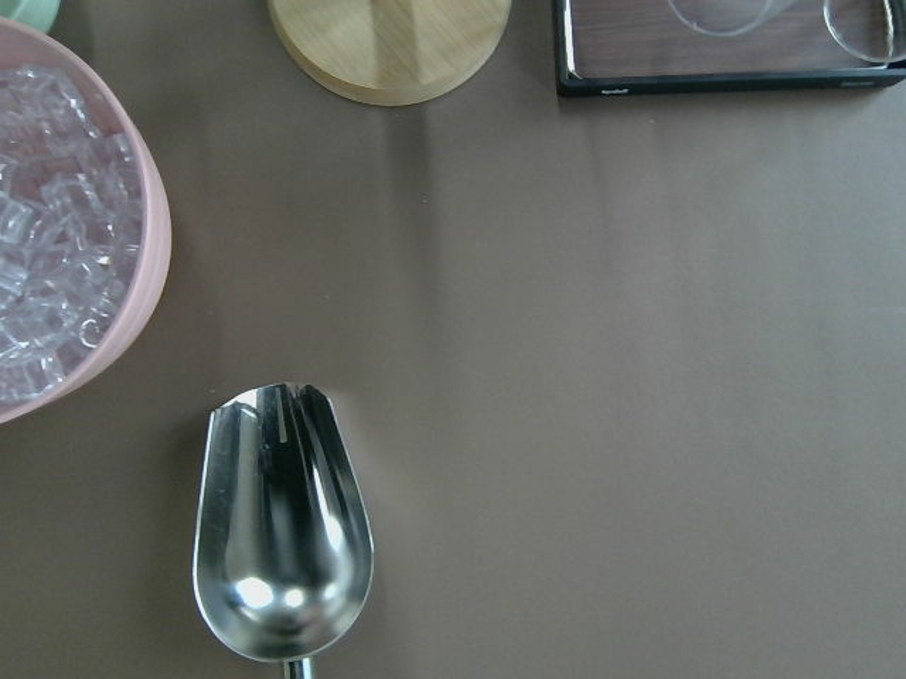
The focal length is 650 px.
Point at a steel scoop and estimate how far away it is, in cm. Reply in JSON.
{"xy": [281, 543], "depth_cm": 36.2}
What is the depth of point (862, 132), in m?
0.401
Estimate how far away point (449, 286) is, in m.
0.396
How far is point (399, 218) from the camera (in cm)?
39.8
